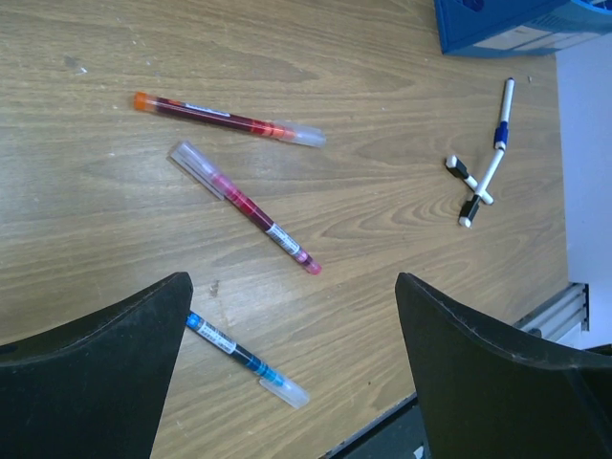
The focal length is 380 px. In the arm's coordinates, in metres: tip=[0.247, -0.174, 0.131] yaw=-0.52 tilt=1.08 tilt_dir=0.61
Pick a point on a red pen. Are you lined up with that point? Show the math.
Red pen: pixel (189, 158)
Spot straight below the gripper: (185, 270)
Error right in the picture: about -0.002 m
Error up in the picture: about 0.072 m
Picture right, in the arm's axes = (cos(yaw), sin(yaw)) = (cos(-0.52), sin(-0.52)) = (0.868, -0.497)
Picture up, in the arm's axes = (-sin(yaw), cos(yaw)) = (0.497, 0.868)
Move = error right * picture right + error up * picture up = -0.002 * (0.868, -0.497) + 0.072 * (0.497, 0.868) = (0.034, 0.063) m
Target = tip + move = (0.247, -0.174) + (0.034, 0.063) = (0.281, -0.111) m
Length of the move = sqrt(0.034^2 + 0.063^2) = 0.072 m
Lined up (within 0.02 m)? 0.072 >= 0.02, so no
